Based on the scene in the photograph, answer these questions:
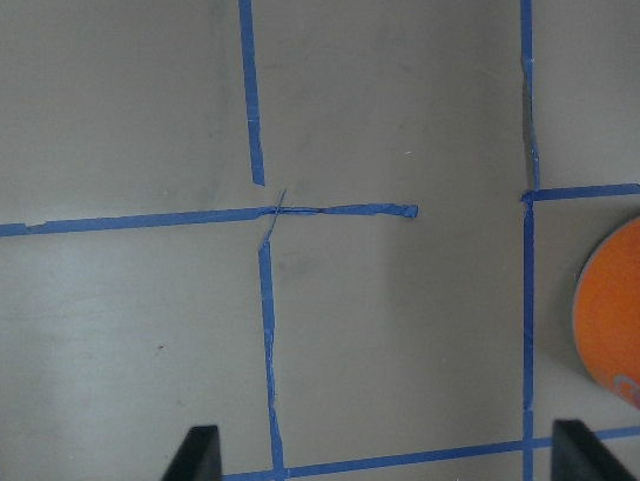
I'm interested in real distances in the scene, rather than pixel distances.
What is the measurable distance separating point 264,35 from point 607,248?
0.343 meters

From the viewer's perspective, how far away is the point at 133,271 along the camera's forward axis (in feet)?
1.513

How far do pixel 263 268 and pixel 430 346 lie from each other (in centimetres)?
16.6

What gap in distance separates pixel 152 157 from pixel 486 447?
0.400m

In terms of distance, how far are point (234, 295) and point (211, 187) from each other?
0.094 meters

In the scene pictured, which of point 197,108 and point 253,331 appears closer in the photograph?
point 197,108

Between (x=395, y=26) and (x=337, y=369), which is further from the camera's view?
(x=337, y=369)

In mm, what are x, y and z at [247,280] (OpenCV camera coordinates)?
(-62, 34, 470)

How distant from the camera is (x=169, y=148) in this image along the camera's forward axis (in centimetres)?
44.9

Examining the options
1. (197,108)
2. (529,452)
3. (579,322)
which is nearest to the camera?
(197,108)

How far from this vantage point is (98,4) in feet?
1.408

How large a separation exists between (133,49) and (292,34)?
0.417 feet

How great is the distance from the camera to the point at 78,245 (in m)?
0.454

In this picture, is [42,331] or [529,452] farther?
[529,452]

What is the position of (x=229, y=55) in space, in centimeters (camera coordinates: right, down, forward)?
(-7.3, -14.9, 44.3)

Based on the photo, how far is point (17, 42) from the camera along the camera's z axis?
1.406 feet

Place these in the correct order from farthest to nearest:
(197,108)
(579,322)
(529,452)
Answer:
(529,452), (579,322), (197,108)

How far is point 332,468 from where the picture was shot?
1.646 feet

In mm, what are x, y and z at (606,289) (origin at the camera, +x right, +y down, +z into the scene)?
(238, 41, 444)

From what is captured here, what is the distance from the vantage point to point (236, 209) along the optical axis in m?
0.461

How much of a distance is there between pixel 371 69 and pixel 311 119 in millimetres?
65

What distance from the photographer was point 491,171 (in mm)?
474

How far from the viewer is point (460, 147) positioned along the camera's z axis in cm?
46.9
